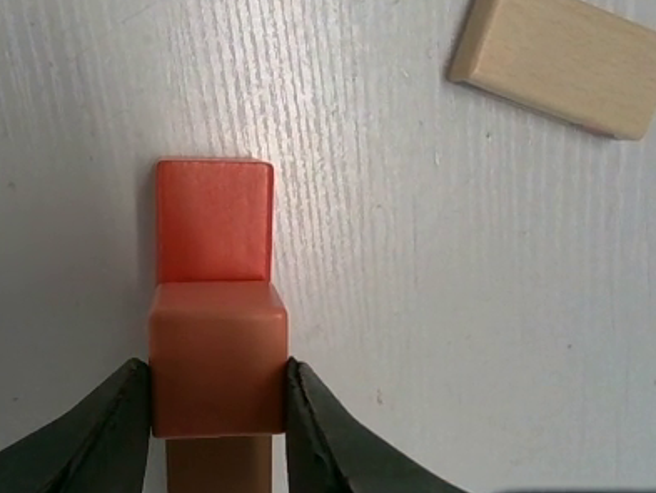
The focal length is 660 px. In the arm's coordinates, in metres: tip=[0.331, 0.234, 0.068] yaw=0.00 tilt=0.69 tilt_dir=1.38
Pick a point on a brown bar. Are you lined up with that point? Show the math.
Brown bar: pixel (217, 475)
Going straight down, the gripper lands at: (218, 375)
Gap right in the picture ≈ 0.003 m
Gap up in the picture ≈ -0.038 m
Picture right, in the arm's axes = (cos(yaw), sin(yaw)) = (cos(0.00), sin(0.00)) = (1.000, 0.000)
Picture up, in the arm's axes = (-sin(yaw), cos(yaw)) = (0.000, 1.000)
Move = gap right * picture right + gap up * picture up = 0.003 * (1.000, 0.000) + (-0.038) * (0.000, 1.000) = (0.003, -0.038) m
New position = tip + move = (0.331, 0.234) + (0.003, -0.038) = (0.334, 0.196) m
Length of the move = sqrt(0.003^2 + (-0.038)^2) = 0.038 m
Lined up (within 0.02 m)? 0.038 >= 0.02, so no
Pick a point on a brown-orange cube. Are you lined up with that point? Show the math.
Brown-orange cube: pixel (217, 333)
Going straight down, the gripper lands at: (218, 375)
Gap right in the picture ≈ -0.001 m
Gap up in the picture ≈ 0.011 m
Picture right, in the arm's axes = (cos(yaw), sin(yaw)) = (cos(0.00), sin(0.00)) = (1.000, 0.000)
Picture up, in the arm's axes = (-sin(yaw), cos(yaw)) = (0.000, 1.000)
Move = gap right * picture right + gap up * picture up = -0.001 * (1.000, 0.000) + 0.011 * (0.000, 1.000) = (-0.001, 0.011) m
New position = tip + move = (0.331, 0.234) + (-0.001, 0.011) = (0.330, 0.245) m
Length of the move = sqrt((-0.001)^2 + 0.011^2) = 0.011 m
Lined up (within 0.02 m)? 0.011 < 0.02, so yes
